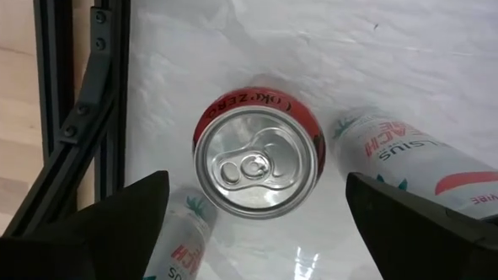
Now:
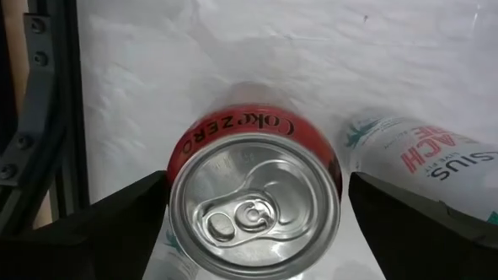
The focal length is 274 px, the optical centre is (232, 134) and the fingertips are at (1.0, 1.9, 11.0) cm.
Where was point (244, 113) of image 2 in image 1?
[256, 92]
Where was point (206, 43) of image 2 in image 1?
[235, 39]
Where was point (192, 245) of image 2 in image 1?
[208, 185]
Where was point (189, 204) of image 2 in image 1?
[207, 157]
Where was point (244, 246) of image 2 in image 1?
[245, 190]
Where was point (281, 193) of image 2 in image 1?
[276, 153]
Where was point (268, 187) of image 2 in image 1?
[267, 147]
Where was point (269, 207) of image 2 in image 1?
[266, 161]
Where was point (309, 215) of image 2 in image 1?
[295, 171]
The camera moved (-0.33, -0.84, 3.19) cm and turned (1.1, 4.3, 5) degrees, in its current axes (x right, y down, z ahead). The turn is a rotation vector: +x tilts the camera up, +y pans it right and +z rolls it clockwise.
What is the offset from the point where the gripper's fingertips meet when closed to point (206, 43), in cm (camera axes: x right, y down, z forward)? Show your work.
Same point in image 1: (235, 39)
Lens distortion: small
With the camera's turn undone = (235, 39) rotated by (-1.1, -4.3, -5) degrees = (206, 46)
Parallax in y = 46 - 43 = 3 px, too small to triangulate
Depth ≈ 19.2 cm
Right of the camera = (x - centre x) · depth / focal length = (206 - 232) · 19.2 / 274 = -1.8 cm
Down from the camera = (y - centre y) · depth / focal length = (43 - 134) · 19.2 / 274 = -6.4 cm
From the fingertips = (right, down, depth) - fingertips = (-1.8, -6.4, 19.2) - (1.0, 1.9, 11.0) = (-2.8, -8.3, 8.2) cm
Between the fingers? no
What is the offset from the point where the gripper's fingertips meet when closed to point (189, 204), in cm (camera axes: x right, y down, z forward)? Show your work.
Same point in image 1: (207, 157)
Lens distortion: small
With the camera's turn undone = (207, 157) rotated by (-1.1, -4.3, -5) degrees = (188, 166)
Parallax in y = 166 - 204 = -38 px
Pixels from centre = 166 - 134 = 32 px
Depth = (focal length · move down - pixels from centre · move ahead) / parallax = (274 · (-0.84) - 32 · 3.19) / (-38) = (-230.16 - 102.08) / (-38) = -332.24 / (-38) = 8.7 cm
Right of the camera = (x - centre x) · depth / focal length = (189 - 232) · 8.7 / 274 = -1.4 cm
Down from the camera = (y - centre y) · depth / focal length = (204 - 134) · 8.7 / 274 = 2.2 cm
From the fingertips = (right, down, depth) - fingertips = (-1.4, 2.2, 8.7) - (1.0, 1.9, 11.0) = (-2.4, 0.3, -2.3) cm
Between the fingers? maybe
